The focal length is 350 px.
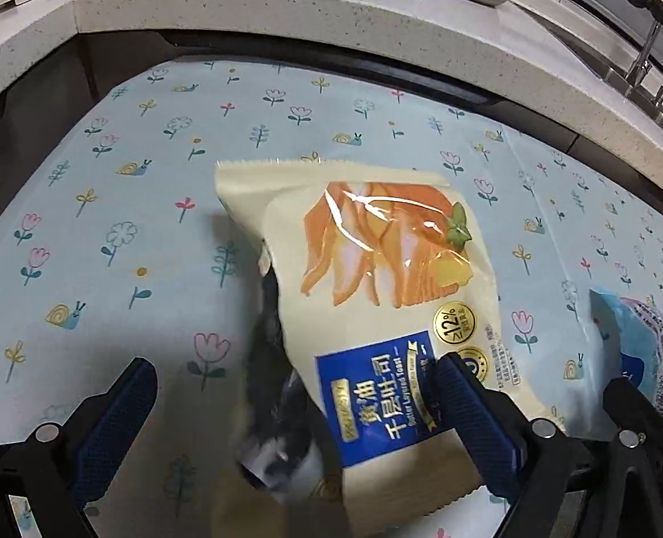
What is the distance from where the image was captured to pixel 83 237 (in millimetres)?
147

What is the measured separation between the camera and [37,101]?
203 mm

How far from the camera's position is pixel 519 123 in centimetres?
26.8

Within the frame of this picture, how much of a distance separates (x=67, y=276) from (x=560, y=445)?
0.652ft

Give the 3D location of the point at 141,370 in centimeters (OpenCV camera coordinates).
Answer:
(-5.6, 3.1, 9.1)

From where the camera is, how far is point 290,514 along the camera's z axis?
10.2 centimetres

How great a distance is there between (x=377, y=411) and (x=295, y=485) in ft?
0.14

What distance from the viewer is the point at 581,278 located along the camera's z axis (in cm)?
18.8

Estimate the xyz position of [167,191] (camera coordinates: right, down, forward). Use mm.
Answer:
(-88, -42, 171)

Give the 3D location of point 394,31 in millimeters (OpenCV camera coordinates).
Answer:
(52, -176, 215)

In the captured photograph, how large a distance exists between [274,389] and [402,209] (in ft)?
0.27

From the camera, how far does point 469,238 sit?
0.13 m

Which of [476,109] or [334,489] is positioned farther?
[476,109]

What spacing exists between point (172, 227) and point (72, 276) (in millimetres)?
58

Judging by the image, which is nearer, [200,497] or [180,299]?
[200,497]

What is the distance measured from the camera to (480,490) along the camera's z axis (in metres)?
0.11

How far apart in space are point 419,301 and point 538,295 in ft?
0.34

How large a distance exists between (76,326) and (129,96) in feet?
0.64

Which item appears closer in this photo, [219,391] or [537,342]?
[219,391]

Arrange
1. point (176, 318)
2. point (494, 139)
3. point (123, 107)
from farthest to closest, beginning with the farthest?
point (494, 139)
point (123, 107)
point (176, 318)

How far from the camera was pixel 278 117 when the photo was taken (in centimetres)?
22.0

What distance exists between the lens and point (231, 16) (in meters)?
0.21

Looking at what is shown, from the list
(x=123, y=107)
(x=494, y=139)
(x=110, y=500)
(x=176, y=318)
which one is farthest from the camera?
(x=494, y=139)
